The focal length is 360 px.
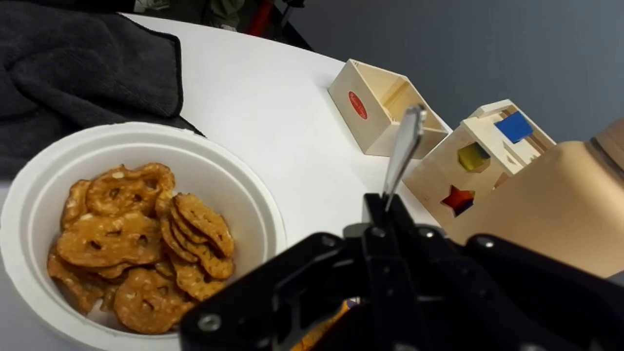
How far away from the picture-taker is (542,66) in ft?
4.121

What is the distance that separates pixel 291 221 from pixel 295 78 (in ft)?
0.842

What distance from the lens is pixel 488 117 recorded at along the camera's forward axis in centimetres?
43.7

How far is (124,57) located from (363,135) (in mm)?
298

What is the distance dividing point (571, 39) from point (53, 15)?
4.658 ft

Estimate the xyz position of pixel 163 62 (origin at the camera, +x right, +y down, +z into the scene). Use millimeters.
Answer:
(-163, -123, 385)

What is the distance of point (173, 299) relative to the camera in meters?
0.221

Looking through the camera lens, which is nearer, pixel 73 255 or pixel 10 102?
pixel 73 255

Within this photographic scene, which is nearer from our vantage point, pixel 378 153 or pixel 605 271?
pixel 605 271

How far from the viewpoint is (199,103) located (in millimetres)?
385

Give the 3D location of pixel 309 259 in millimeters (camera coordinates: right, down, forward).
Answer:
(-2, 26, 111)

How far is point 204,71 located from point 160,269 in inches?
10.65

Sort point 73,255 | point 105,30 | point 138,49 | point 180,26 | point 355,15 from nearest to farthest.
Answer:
point 73,255 → point 105,30 → point 138,49 → point 180,26 → point 355,15

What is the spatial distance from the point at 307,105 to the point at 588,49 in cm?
115.4

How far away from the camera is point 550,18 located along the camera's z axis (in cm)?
122.3

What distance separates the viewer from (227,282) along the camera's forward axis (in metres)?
0.249

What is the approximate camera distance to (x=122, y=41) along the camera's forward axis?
0.370m

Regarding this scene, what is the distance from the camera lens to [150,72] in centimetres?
36.4

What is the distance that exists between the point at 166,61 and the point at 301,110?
0.570 ft

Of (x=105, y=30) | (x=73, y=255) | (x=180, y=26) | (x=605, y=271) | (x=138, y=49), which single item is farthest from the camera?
(x=180, y=26)

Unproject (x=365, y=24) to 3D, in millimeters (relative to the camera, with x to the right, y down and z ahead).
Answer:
(262, -779, 1829)

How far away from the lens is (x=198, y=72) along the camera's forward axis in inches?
16.40

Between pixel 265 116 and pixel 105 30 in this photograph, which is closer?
pixel 105 30
